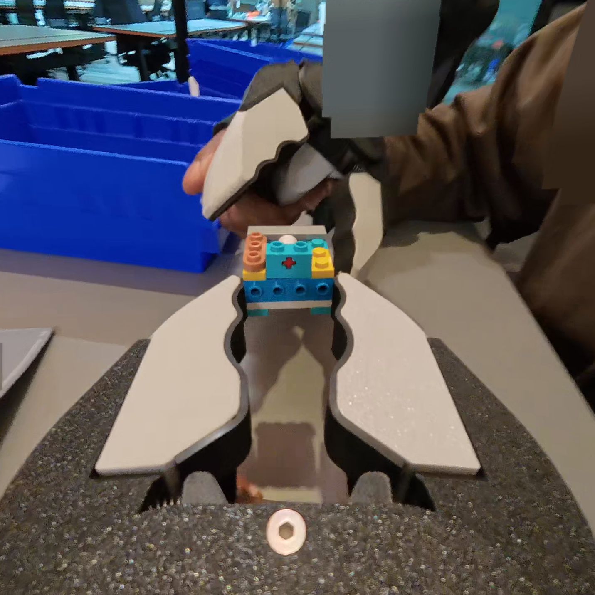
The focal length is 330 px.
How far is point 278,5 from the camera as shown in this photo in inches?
187.45

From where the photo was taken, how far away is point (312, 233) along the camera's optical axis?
0.13 meters

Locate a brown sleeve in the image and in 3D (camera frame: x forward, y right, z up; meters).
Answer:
(538, 112), at (0.308, 0.214, 0.165)

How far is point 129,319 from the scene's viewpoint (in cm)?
25.2

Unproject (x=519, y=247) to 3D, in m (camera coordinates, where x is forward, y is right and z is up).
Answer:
(0.430, 0.279, 0.063)

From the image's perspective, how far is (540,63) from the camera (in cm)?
31.1

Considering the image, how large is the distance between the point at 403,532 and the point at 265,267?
8.5 cm

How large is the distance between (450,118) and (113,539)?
0.43m

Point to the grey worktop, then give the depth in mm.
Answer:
(452, 293), 317 mm

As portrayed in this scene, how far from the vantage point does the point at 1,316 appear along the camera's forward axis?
24.1cm

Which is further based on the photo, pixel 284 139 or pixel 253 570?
pixel 284 139

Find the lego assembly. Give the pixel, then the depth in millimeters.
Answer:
(288, 276), 116 millimeters

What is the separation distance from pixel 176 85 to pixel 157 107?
45.4cm

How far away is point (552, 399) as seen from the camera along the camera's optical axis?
23.4 cm

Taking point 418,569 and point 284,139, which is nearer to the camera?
point 418,569

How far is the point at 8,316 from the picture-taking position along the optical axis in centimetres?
24.2

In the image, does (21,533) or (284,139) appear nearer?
(21,533)

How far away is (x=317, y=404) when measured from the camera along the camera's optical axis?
0.21m

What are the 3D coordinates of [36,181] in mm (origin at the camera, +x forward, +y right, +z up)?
(247, -195, 87)

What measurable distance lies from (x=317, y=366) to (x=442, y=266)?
19.4 cm
